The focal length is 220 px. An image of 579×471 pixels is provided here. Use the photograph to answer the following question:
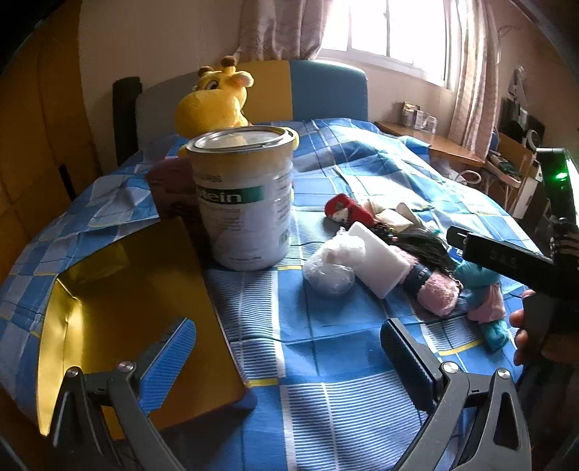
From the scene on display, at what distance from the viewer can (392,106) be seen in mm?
1073

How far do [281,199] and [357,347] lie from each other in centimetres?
18.4

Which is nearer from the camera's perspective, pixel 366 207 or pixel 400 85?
pixel 366 207

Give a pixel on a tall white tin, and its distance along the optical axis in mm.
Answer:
[246, 196], 221 mm

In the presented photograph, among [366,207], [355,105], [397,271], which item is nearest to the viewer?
[397,271]

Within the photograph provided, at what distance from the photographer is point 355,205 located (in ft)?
1.12

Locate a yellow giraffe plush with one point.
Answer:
(217,101)

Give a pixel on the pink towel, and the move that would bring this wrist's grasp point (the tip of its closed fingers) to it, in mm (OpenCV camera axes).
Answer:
(434, 294), offset (180, 15, 94)

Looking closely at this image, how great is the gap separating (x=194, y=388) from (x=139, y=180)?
615mm

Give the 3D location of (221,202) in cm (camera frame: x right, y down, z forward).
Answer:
(-7.0, -5.4, 22.6)

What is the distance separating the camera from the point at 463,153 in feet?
2.80

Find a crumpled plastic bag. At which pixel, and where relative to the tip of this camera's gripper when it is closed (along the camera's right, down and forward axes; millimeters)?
(331,268), offset (51, -17, 119)

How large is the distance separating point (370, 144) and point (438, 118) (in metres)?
1.15

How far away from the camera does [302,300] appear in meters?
0.26

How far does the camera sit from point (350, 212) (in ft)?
1.14

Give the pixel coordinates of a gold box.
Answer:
(127, 297)

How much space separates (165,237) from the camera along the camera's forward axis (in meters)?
0.28

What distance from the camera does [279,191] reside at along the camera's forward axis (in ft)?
0.80

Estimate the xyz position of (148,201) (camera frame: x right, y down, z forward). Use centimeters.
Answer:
(-33.4, -12.3, 44.9)

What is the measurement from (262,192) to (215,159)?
0.06 metres

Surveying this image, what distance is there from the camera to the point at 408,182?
488 millimetres

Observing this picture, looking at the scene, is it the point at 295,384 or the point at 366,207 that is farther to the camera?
the point at 366,207

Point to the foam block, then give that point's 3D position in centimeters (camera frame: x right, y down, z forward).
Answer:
(376, 261), at (11.0, 1.0, 25.8)
